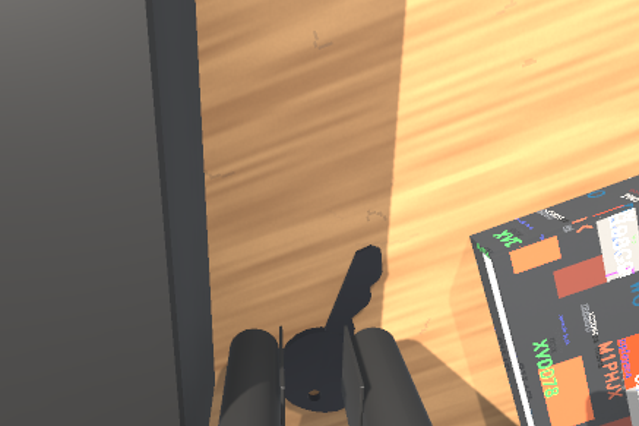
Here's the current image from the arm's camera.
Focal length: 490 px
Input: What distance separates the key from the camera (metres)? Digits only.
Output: 0.139
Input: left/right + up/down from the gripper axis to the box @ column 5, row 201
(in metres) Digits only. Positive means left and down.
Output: [0.052, -0.055]
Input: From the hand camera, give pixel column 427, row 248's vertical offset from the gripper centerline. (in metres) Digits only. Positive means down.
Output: -0.027
